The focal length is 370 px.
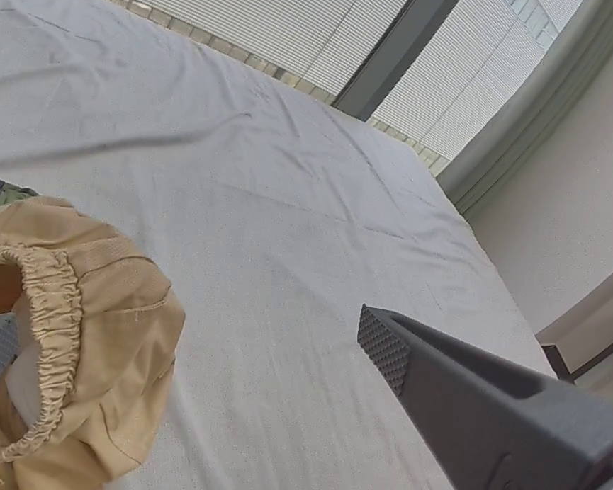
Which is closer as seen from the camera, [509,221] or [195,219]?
[195,219]

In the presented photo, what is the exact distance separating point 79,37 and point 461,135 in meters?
1.804

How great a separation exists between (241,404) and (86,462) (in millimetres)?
215

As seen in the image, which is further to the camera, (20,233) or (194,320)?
(194,320)

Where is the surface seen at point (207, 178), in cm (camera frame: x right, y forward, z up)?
(-15.9, 58.9, 10.6)

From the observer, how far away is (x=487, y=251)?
2088mm

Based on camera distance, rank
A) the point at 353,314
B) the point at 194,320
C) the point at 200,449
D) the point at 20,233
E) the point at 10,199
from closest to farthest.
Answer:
the point at 20,233 < the point at 10,199 < the point at 200,449 < the point at 194,320 < the point at 353,314

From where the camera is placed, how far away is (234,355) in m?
0.436

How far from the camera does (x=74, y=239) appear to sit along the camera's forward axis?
185 mm

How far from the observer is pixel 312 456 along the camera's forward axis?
1.412 ft

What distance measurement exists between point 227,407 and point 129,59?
696mm

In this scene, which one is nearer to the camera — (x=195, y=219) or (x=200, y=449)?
(x=200, y=449)

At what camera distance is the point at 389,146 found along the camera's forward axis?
1.474m

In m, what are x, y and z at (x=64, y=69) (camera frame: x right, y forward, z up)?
(-0.413, 0.489, 0.295)

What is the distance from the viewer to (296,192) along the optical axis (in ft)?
2.480

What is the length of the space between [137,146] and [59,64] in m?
0.232

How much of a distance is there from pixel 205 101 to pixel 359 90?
3.024 ft

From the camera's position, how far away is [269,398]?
1.434ft

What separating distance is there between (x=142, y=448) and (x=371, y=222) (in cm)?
72.7

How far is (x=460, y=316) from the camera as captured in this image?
90.2 centimetres

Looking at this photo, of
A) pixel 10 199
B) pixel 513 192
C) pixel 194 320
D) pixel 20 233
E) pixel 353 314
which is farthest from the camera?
pixel 513 192

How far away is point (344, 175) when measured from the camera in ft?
3.200

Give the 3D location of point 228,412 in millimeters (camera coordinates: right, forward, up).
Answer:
(-72, 390, -181)
